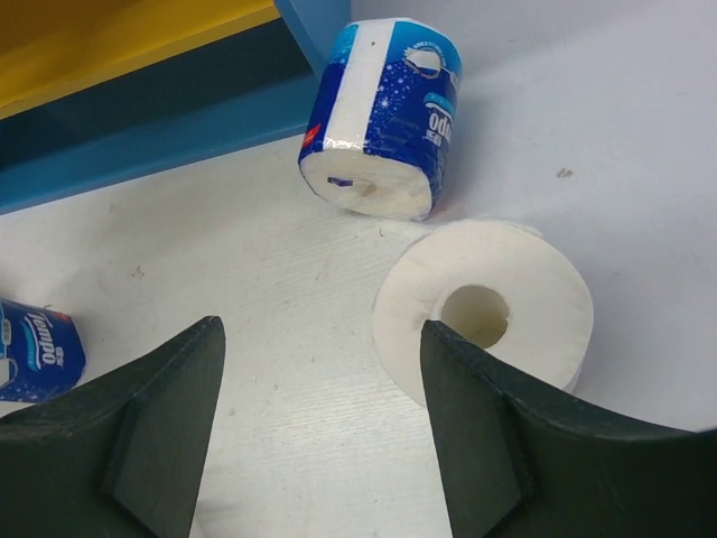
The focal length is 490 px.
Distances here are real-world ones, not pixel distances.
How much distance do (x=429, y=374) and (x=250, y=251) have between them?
1.095ft

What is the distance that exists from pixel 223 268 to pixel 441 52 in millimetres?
261

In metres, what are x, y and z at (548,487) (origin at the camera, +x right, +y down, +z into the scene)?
(0.025, 0.029, 0.066)

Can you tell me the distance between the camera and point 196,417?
0.384 feet

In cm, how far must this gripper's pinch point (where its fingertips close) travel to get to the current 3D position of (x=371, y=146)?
19.3

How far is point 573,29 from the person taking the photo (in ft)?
1.36

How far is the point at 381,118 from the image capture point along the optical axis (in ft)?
1.04

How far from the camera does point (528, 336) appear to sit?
0.25 m

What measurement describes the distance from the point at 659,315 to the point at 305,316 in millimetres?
252

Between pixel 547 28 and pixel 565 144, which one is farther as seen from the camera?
pixel 547 28

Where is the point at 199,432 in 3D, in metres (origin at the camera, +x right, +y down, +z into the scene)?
(-0.040, 0.041, 0.121)

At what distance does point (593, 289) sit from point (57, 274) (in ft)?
1.73

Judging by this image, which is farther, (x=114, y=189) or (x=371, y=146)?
(x=114, y=189)

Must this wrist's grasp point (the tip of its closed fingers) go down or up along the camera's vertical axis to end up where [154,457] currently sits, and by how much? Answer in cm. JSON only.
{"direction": "down", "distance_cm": 1.7}

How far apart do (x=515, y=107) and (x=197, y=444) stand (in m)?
0.38

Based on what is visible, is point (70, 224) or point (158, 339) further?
point (70, 224)

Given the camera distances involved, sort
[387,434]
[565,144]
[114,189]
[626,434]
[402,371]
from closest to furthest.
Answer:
1. [626,434]
2. [402,371]
3. [387,434]
4. [565,144]
5. [114,189]

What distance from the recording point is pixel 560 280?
0.821ft

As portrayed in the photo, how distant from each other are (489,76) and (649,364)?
0.857 feet

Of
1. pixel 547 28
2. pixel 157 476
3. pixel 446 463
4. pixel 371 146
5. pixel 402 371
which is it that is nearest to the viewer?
pixel 157 476

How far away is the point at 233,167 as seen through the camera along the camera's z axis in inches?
19.16

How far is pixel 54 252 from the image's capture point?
53.4 cm

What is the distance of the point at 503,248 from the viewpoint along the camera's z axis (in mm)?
265

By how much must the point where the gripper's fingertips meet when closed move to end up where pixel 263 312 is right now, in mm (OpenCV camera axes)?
(-71, 19, 270)

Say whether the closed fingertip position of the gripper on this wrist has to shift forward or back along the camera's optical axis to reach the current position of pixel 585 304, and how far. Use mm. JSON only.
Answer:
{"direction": "forward", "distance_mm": 94}

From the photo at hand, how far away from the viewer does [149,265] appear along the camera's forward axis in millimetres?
480

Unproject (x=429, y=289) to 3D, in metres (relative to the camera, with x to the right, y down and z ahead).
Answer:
(0.039, 0.011, 0.271)
